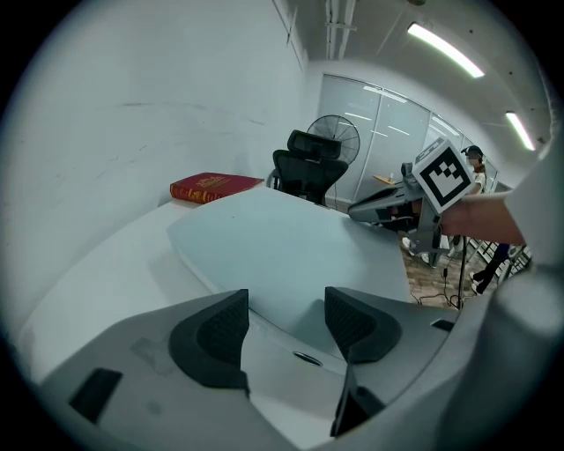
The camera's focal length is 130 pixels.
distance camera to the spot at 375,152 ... 1.94 m.
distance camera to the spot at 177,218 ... 0.29 m.
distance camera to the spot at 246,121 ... 0.69 m.
